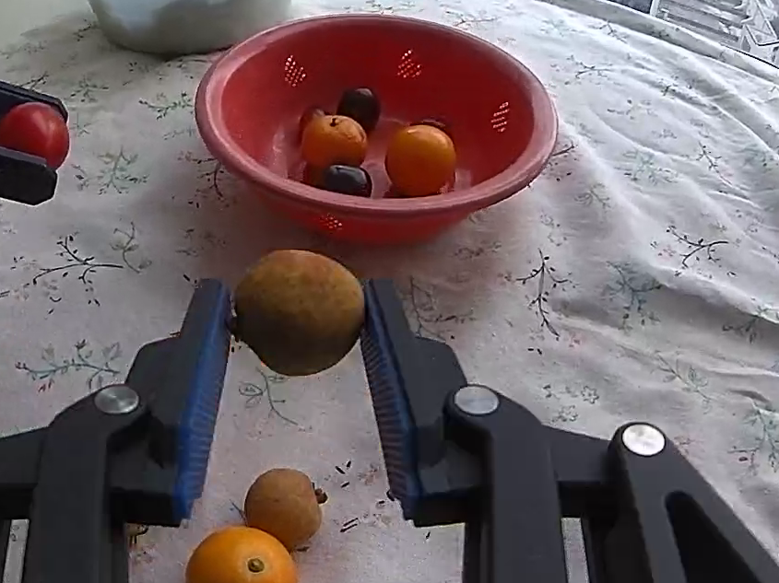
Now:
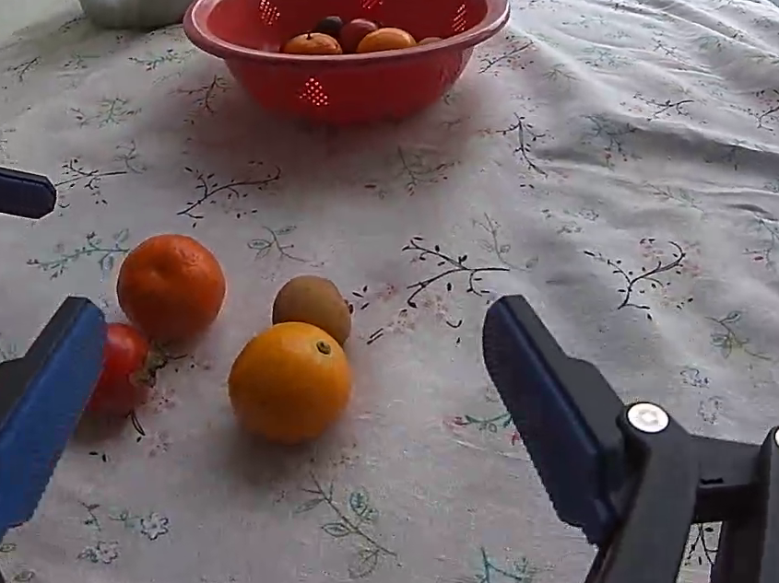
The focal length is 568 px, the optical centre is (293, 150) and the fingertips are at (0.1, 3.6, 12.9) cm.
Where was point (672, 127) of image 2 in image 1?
[699, 286]
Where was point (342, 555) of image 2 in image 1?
out of view
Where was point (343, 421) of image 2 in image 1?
out of view
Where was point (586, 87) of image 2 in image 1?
[621, 218]
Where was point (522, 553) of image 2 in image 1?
out of view
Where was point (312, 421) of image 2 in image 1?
out of view
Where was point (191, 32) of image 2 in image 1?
[201, 115]
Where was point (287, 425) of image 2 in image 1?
out of view
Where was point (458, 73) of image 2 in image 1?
[489, 200]
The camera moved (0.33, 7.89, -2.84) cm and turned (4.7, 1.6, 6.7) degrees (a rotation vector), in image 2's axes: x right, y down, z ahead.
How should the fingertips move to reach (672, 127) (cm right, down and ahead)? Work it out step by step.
In image 1: (699, 286)
Lens distortion: too large to triangulate
Depth ≈ 26.4 cm
Right of the camera ≈ 21.0 cm
Down from the camera ≈ -1.3 cm
From the fingertips = (right, down, depth) − fingertips = (21.0, -1.3, 26.4) − (0.1, 3.6, 12.9) = (20.9, -4.9, 13.5) cm
Would closing now pinch that exact spot? no
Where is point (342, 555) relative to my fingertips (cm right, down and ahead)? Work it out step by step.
In image 1: out of view, so can't triangulate
Depth ≈ 12.4 cm
Right of the camera ≈ 1.3 cm
Down from the camera ≈ 10.9 cm
From the fingertips = (right, down, depth) − fingertips = (1.3, 10.9, 12.4) − (0.1, 3.6, 12.9) = (1.2, 7.3, -0.5) cm
Would closing now pinch that exact spot? no
